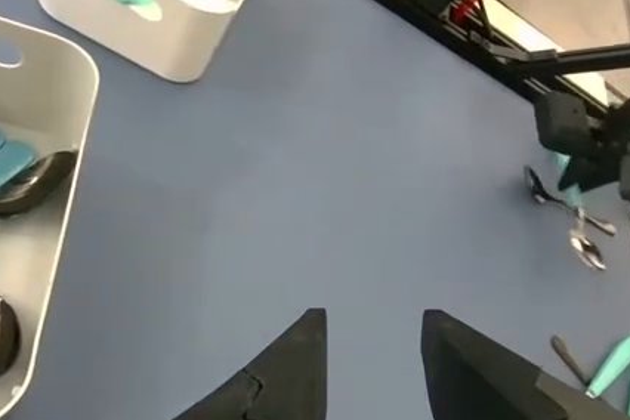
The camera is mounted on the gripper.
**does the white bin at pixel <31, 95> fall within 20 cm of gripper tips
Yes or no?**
no

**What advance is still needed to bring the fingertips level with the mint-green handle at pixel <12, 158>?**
18.4 cm.

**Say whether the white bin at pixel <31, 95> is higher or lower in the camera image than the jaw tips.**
Higher.

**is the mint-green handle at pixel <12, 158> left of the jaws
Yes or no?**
yes

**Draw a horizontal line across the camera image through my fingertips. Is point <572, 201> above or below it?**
Above.

